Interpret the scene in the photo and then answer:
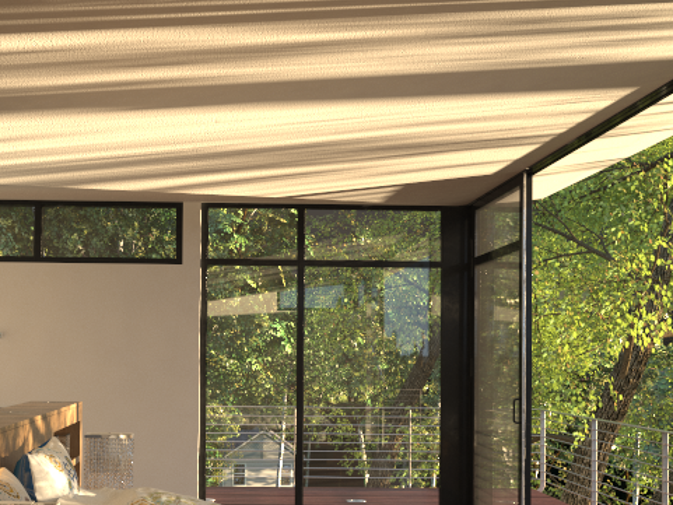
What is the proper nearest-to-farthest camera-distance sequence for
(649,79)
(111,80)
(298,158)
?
(111,80) < (649,79) < (298,158)

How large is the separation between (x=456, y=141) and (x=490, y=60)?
1.93m

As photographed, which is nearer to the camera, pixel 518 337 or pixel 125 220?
pixel 518 337

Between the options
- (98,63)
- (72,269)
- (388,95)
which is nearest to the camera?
(98,63)

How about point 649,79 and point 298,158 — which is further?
point 298,158

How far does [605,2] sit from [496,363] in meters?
5.33

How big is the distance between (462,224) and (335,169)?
3505 mm

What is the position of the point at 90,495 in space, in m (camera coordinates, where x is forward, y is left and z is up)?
(5.12, 1.04, -1.02)

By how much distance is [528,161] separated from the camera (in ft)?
25.5

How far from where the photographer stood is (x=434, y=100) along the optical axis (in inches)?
201

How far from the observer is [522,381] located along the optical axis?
815 cm

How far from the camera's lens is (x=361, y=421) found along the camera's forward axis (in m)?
9.92

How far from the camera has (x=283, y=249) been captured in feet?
32.8

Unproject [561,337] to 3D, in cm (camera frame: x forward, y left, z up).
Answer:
(1197, -216, -82)

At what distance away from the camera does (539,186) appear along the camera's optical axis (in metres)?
9.67

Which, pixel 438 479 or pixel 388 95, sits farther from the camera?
pixel 438 479

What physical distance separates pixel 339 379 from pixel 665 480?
2699 mm

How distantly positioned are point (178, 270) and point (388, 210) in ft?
5.80

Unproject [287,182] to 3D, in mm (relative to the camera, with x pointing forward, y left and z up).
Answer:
(6996, 278, 392)

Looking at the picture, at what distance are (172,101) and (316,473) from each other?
19.7 feet

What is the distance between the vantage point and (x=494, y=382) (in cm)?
900

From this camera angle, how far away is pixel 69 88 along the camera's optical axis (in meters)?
3.88

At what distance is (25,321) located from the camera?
9647 mm
